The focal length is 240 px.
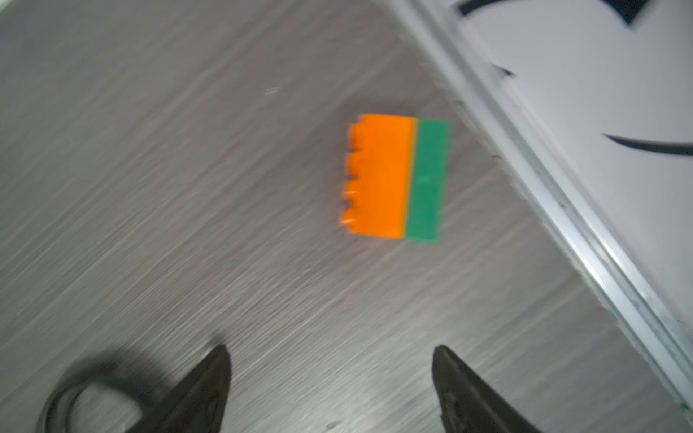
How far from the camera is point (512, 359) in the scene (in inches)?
6.38

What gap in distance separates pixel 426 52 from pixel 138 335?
28.5cm

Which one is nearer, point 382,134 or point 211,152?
point 382,134

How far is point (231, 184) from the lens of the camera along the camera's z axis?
17.8cm

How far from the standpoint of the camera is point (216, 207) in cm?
17.9

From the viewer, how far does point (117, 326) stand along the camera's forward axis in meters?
0.184

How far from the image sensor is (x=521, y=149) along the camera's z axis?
0.545 ft

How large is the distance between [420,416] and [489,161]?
170 mm

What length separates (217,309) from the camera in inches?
7.00

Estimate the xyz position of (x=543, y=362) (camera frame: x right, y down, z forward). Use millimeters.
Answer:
(141, 89, 161)

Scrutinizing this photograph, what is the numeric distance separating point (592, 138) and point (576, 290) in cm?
9.6

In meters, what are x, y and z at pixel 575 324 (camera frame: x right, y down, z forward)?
(0.161, 0.065, 0.160)

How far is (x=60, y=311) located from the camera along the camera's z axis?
0.615 feet

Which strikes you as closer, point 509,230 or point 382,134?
point 382,134

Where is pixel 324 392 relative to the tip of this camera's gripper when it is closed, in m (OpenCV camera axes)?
(-0.004, 0.064, 0.077)

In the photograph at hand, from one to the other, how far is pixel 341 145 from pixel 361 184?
46 millimetres

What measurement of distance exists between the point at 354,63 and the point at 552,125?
0.467ft

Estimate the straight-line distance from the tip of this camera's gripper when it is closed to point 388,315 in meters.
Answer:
0.085

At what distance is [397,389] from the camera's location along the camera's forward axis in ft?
0.549

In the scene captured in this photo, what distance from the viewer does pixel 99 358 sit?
0.184 meters

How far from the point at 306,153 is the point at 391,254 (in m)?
0.090

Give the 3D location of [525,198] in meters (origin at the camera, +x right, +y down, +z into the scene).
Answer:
(0.131, -0.012, 0.164)

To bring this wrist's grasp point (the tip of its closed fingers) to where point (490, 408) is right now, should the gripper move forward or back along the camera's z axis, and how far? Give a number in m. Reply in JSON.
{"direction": "back", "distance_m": 0.032}

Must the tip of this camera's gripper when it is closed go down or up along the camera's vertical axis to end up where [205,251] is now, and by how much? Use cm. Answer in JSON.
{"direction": "up", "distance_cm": 2.8}

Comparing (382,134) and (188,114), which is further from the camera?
(188,114)
